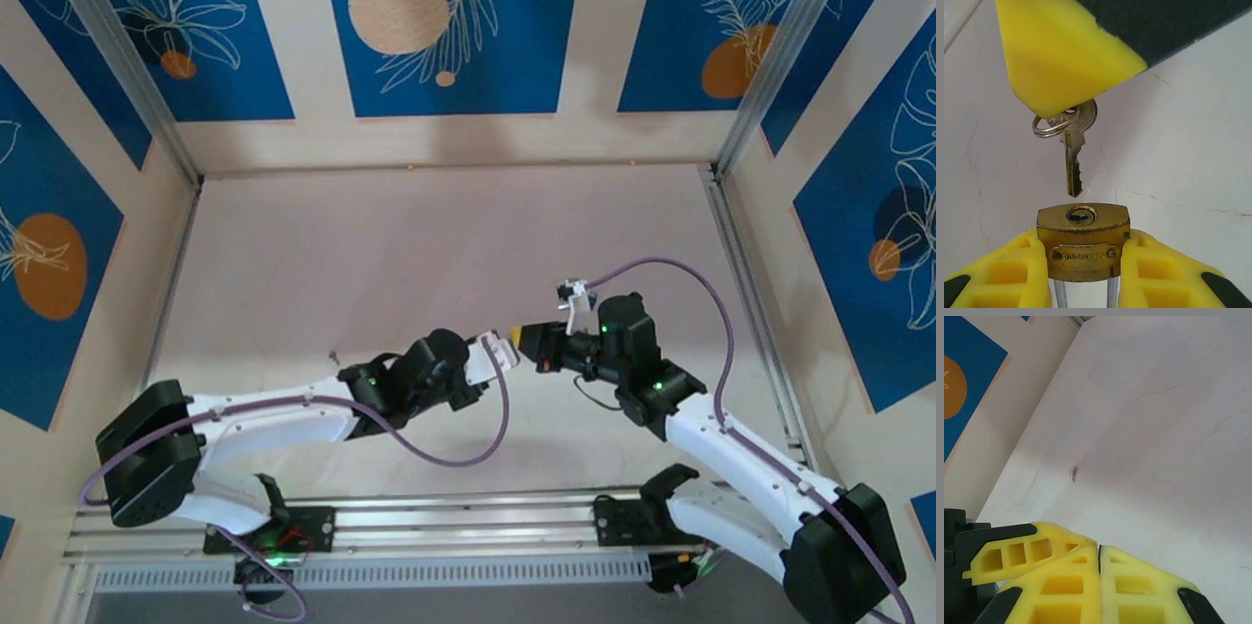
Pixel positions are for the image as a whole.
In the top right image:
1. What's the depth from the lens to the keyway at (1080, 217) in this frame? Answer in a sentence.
That's 3.5 in.
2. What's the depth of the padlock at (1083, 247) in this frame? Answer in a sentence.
That's 3.1 in.
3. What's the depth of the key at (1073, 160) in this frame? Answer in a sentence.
That's 3.4 in.
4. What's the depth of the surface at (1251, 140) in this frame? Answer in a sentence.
That's 9.0 in.
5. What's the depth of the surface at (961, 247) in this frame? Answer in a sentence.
That's 11.2 in.
